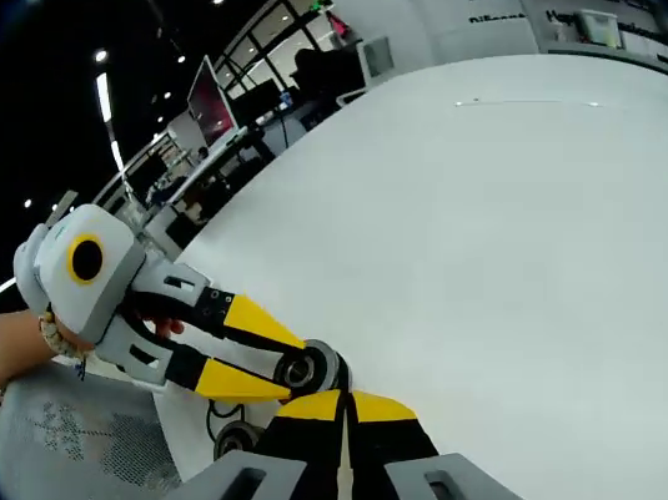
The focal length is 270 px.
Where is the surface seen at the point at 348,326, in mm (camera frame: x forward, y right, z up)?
(162, 9, -48)

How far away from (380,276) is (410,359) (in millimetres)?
67

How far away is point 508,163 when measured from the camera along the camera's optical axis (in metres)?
0.191

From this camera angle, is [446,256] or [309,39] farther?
[309,39]

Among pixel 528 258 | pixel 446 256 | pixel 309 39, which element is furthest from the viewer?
pixel 309 39

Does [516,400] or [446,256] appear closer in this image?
[516,400]

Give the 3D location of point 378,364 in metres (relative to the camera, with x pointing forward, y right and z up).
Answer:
(0.132, 0.024, -0.062)

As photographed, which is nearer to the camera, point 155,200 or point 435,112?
point 435,112

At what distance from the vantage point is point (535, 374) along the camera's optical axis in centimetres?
8.3

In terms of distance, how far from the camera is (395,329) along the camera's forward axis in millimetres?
143

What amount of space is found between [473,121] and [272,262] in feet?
1.001

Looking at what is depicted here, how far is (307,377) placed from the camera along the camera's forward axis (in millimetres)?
126

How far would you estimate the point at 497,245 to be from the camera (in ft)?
0.473

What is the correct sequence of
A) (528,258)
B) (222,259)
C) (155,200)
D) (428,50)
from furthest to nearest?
(155,200) → (428,50) → (222,259) → (528,258)

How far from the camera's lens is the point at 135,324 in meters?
0.131

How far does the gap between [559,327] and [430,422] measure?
0.079 m

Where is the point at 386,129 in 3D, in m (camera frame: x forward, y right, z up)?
(0.403, 0.085, 0.203)

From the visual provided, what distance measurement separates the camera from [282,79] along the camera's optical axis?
311.8 centimetres

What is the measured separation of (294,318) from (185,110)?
5.560 meters

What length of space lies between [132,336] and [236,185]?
2.640m

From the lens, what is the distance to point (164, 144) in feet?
12.983

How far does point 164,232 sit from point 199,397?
3.399 metres

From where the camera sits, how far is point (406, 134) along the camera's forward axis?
1.142 feet
